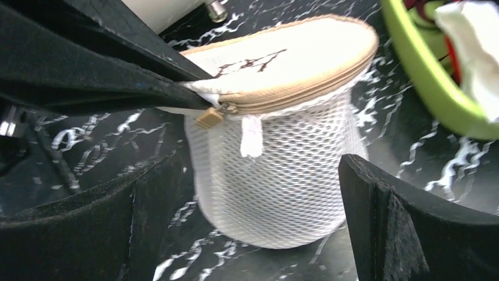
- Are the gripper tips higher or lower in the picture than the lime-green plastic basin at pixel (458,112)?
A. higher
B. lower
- B.
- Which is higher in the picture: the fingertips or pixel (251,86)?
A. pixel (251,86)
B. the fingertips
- A.
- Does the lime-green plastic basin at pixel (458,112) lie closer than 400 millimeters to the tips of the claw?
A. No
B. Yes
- B.
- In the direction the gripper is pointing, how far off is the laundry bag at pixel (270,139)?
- 1.9 centimeters
